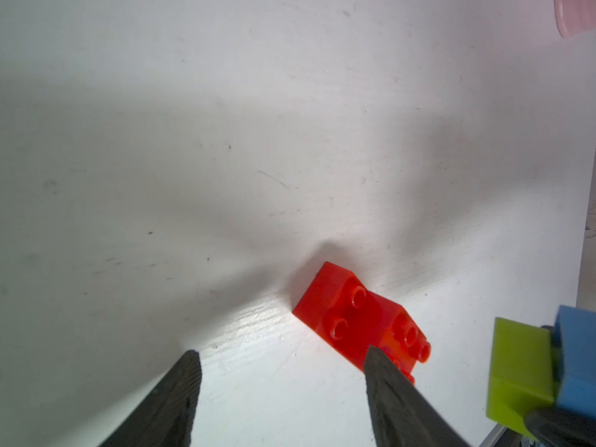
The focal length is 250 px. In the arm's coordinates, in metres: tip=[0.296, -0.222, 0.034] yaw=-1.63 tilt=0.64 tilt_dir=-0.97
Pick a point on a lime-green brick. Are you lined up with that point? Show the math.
Lime-green brick: at (521, 392)
Spot straight below the gripper: (258, 331)
Error right in the picture: about 0.089 m
Error up in the picture: about -0.018 m
Picture right, in the arm's axes = (cos(yaw), sin(yaw)) = (cos(-1.63), sin(-1.63)) = (-0.059, -0.998)
Picture up, in the arm's axes = (-sin(yaw), cos(yaw)) = (0.998, -0.059)
Move = error right * picture right + error up * picture up = 0.089 * (-0.059, -0.998) + (-0.018) * (0.998, -0.059) = (-0.023, -0.088) m
Goal = tip + move = (0.296, -0.222) + (-0.023, -0.088) = (0.273, -0.310) m
Length of the move = sqrt((-0.023)^2 + (-0.088)^2) = 0.091 m
Lined up (within 0.02 m)? 0.091 >= 0.02, so no
